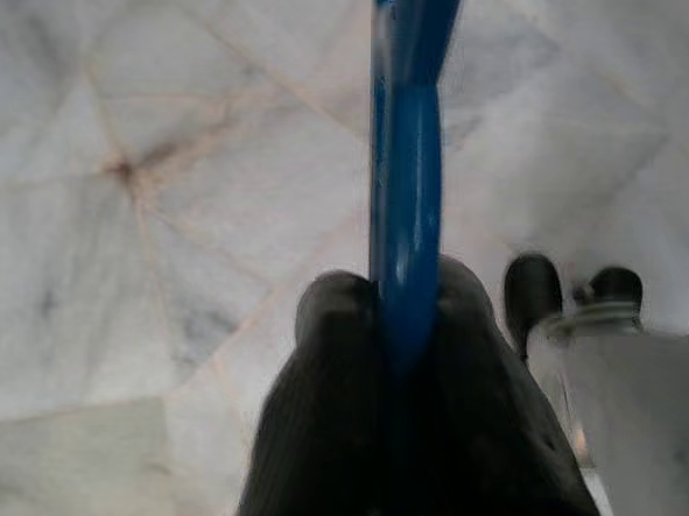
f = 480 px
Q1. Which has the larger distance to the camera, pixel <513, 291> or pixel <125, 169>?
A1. That would be pixel <125, 169>.

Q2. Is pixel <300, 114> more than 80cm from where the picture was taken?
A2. no

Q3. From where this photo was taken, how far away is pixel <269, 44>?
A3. About 62.6cm from the camera.

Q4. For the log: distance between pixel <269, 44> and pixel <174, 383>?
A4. About 47.7cm.

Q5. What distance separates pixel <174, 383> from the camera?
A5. 65.8cm.

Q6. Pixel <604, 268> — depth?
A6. Roughly 58.4cm.

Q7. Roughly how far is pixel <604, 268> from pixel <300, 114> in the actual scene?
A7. Around 43.6cm.

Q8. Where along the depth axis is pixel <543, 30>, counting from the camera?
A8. About 59.6cm.

